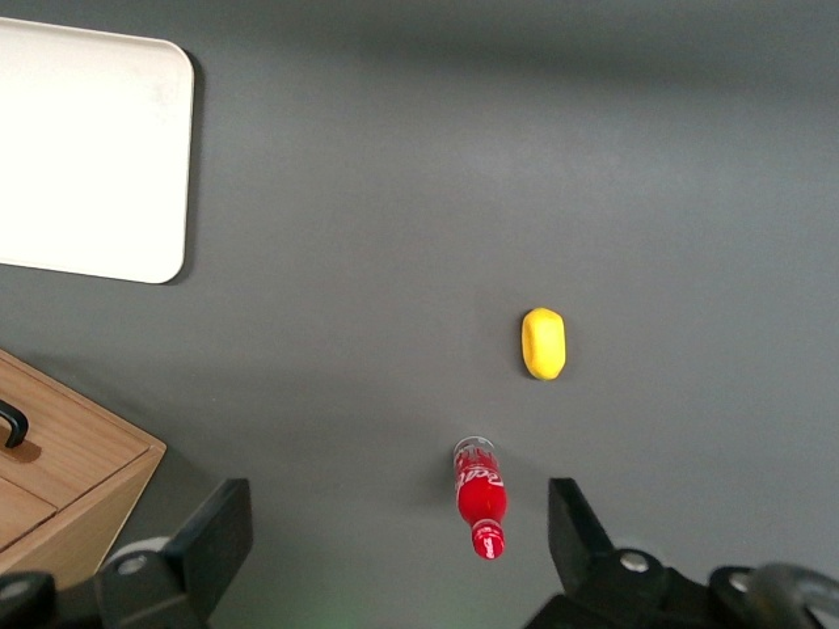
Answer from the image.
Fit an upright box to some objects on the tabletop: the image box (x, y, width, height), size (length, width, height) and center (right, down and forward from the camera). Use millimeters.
- red soda bottle: [454, 436, 53, 124], [49, 41, 187], [63, 179, 531] mm
- yellow block: [522, 308, 44, 72], [78, 44, 46], [140, 31, 578] mm

